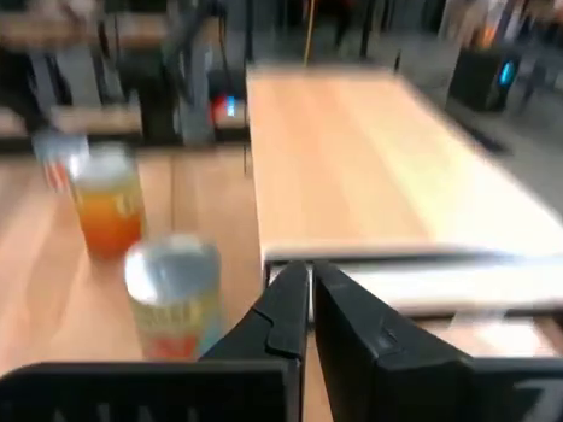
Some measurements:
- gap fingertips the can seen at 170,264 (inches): 7.6
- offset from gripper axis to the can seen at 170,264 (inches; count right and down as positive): [-3.5, 2.9]
